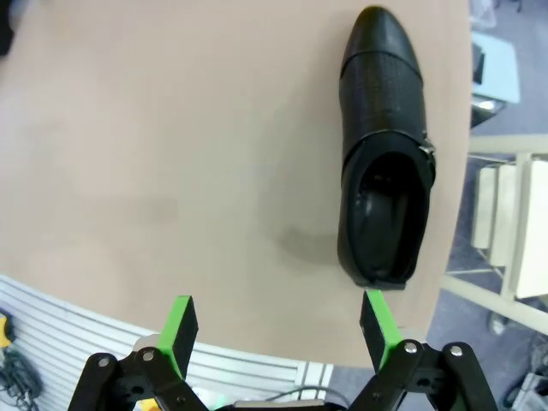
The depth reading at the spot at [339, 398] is 0.49 metres.
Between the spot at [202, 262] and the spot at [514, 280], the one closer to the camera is the spot at [202, 262].
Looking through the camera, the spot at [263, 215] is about 0.32 metres away.
